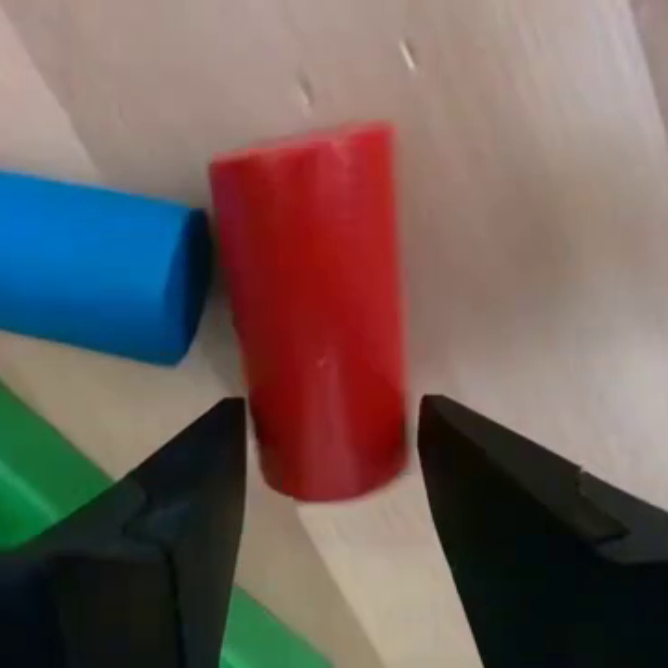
With the gripper at the image centre, which of its sides is more likely to bump the blue cylinder @ [65, 262], right or left? Answer in JSON.
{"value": "left"}
If the blue cylinder @ [65, 262] slid into the red cylinder @ [305, 203], which way would the red cylinder @ [305, 203] get knocked from the camera's view, right or left? Answer in JSON.
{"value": "right"}
